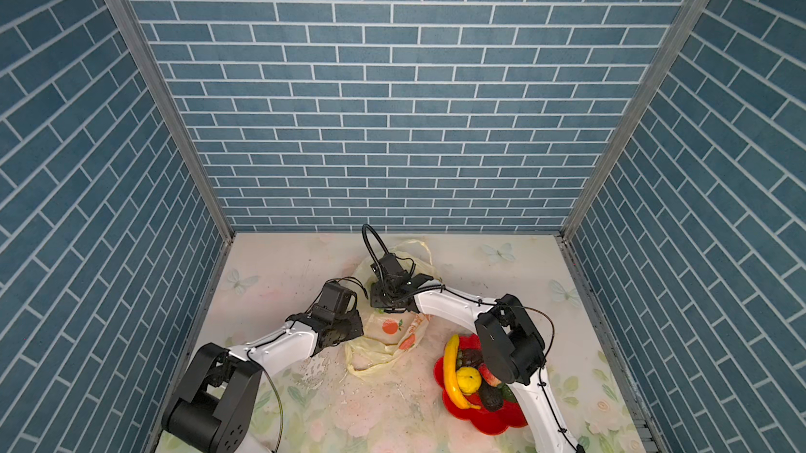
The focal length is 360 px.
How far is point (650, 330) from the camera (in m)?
0.894
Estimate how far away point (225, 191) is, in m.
1.134
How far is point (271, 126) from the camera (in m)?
0.966
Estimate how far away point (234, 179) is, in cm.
110.2
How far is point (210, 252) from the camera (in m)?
1.176
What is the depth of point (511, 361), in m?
0.589
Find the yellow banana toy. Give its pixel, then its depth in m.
(450, 354), 0.872 m
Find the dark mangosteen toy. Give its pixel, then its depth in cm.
(466, 357), 89.0 cm
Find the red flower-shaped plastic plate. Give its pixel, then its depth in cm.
(498, 422), 80.7 cm
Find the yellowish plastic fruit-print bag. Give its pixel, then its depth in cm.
(387, 338), 98.2 cm
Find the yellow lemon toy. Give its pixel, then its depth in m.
(469, 379), 0.844 m
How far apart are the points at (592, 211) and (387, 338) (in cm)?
77.7
